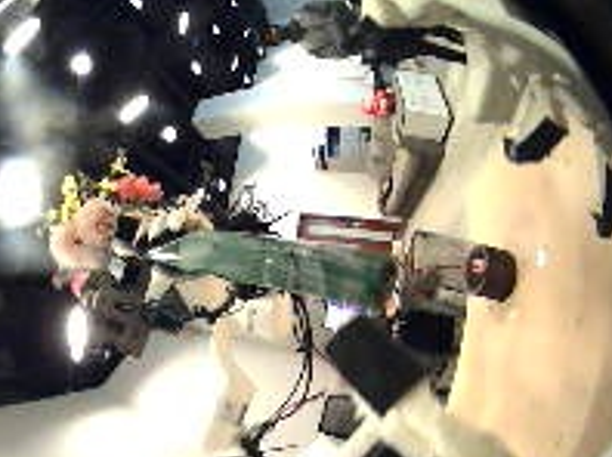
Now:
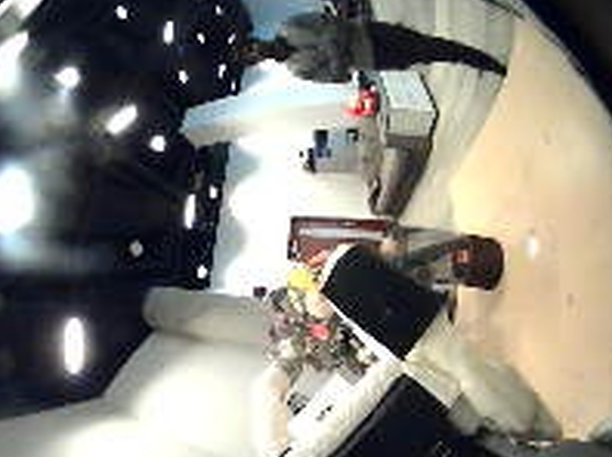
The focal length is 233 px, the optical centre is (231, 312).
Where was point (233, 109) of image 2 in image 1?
[244, 103]
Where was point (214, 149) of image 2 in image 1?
[224, 143]
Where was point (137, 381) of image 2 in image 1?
[139, 372]
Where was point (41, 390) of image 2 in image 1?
[43, 378]
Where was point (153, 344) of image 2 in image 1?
[156, 335]
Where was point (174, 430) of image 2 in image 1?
[175, 423]
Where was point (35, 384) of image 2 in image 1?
[37, 372]
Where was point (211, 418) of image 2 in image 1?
hidden
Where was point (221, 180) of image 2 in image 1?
[230, 174]
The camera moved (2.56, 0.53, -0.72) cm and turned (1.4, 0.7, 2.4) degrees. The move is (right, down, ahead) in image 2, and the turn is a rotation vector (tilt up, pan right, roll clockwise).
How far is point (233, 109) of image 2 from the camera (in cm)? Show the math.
Match in image 1: (244, 103)
Lens distortion: too large to triangulate
Estimated depth: about 314.8 cm
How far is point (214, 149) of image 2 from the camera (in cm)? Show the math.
Match in image 1: (224, 143)
Lens distortion: too large to triangulate
Estimated depth: about 492.2 cm
